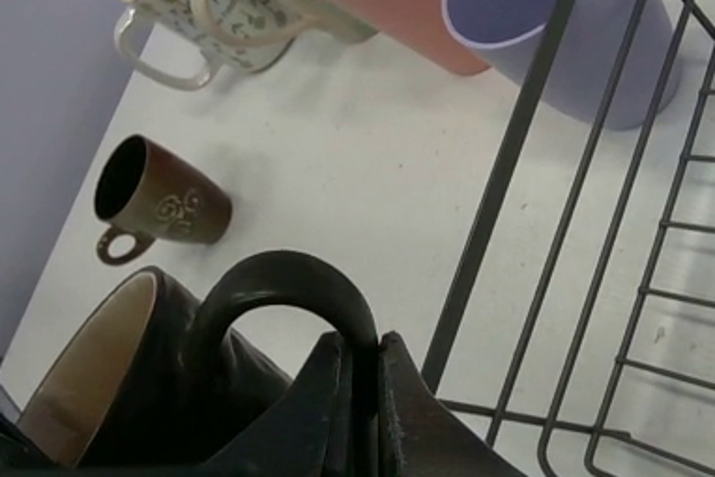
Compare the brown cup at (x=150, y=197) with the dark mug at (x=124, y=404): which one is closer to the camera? The dark mug.
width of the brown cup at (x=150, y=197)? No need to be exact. I'd estimate 9 centimetres.
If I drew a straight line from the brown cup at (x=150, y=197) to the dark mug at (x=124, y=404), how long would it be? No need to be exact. That's roughly 38 centimetres.
